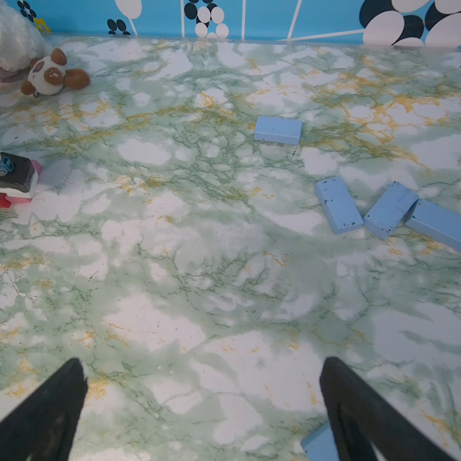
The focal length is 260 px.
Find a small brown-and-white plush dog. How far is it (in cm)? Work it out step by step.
Pixel: (50, 75)
Edge pixels: (49, 56), (57, 92)
Size in the image = sqrt((57 - 49)**2 + (92 - 56)**2) = 37 px
Physical size ~ 6.0 cm
Distance = focal length * physical size / size in the image = 260 * 6.0 / 37 = 42.2 cm
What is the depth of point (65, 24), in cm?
56.1
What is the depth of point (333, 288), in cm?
26.9
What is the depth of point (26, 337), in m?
0.28
